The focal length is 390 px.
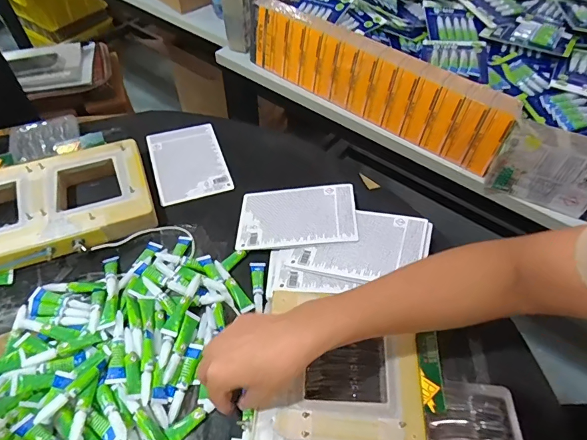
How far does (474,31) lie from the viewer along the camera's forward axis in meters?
0.795

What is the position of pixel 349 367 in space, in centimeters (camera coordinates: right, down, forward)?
(6.2, 16.2, 43.3)

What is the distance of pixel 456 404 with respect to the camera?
435 mm

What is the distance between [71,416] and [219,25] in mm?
838

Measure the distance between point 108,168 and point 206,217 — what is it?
18.3 cm

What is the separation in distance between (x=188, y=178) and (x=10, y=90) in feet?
1.846

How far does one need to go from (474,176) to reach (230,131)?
420 millimetres

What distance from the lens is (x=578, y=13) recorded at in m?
0.817

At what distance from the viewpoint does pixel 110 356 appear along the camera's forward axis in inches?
17.02

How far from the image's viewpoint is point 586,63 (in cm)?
74.1

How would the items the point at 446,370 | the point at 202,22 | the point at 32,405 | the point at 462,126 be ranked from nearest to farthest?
1. the point at 32,405
2. the point at 446,370
3. the point at 462,126
4. the point at 202,22

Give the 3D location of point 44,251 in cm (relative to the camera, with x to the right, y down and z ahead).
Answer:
(-32.9, 4.2, 52.0)

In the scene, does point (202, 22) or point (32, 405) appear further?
point (202, 22)

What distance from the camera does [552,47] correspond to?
77.1 centimetres

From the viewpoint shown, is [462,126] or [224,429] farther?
[462,126]

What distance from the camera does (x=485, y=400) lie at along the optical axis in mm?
440

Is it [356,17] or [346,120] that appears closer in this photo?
[346,120]

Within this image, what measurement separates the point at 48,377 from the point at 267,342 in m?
0.252

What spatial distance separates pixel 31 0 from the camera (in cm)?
188.1

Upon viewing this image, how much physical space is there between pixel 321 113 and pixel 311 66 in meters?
0.089

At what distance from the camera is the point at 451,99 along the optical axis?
1.986 ft

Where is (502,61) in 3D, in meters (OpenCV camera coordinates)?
(0.407, -0.309, 0.767)

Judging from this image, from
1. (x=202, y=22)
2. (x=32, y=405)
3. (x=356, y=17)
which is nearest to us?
(x=32, y=405)
